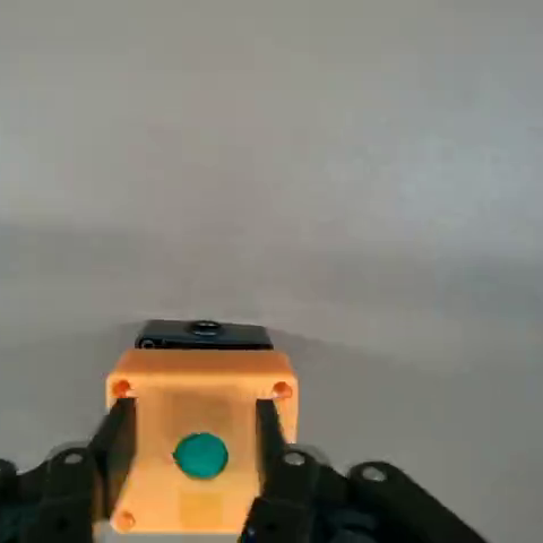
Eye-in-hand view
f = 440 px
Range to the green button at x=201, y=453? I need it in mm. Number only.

175

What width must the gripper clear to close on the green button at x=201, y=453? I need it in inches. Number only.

0.8

